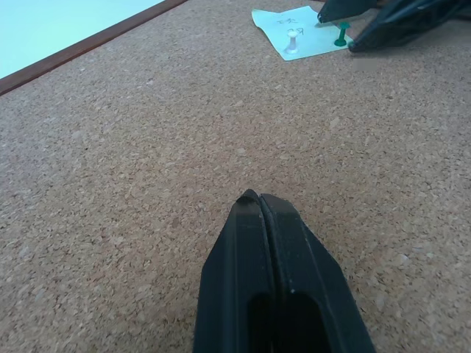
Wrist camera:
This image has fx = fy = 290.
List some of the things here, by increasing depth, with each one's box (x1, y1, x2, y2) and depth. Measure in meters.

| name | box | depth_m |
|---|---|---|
| green push pin | [334, 22, 350, 46] | 0.182 |
| white push pin | [285, 30, 298, 54] | 0.185 |
| light blue paper note | [252, 6, 347, 60] | 0.193 |

